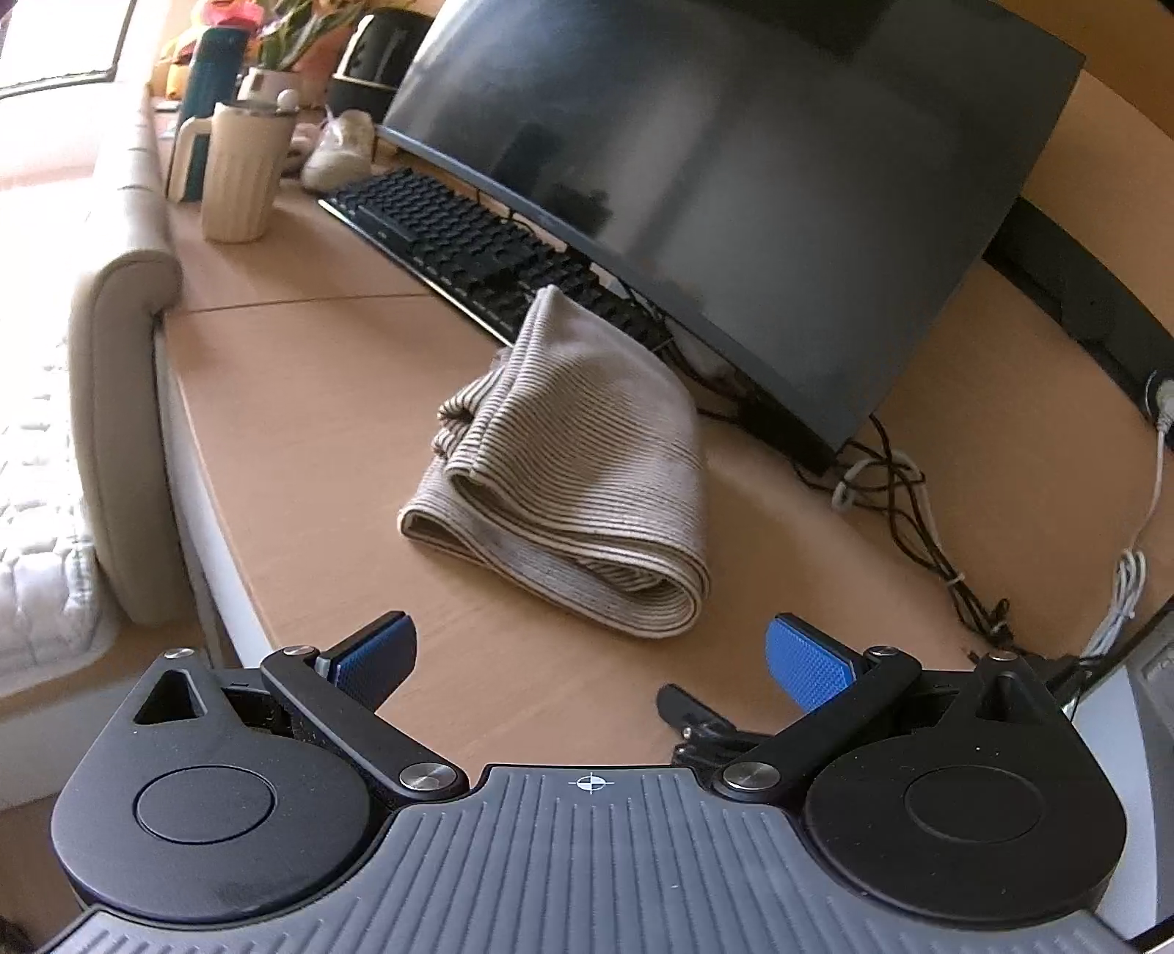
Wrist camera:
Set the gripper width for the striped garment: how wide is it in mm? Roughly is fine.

Approx. 148 mm

